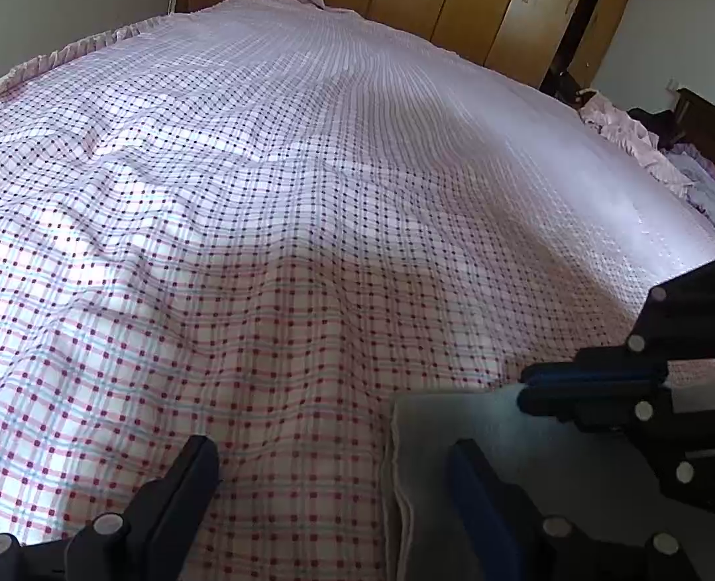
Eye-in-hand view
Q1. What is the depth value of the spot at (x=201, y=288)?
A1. About 5.8 inches.

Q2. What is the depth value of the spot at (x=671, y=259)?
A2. About 16.7 inches.

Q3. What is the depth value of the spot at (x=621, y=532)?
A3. About 4.8 inches.

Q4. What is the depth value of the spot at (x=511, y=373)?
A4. About 6.6 inches.

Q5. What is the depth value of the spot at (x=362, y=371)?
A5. About 5.5 inches.

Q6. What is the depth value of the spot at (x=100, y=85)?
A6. About 9.5 inches.

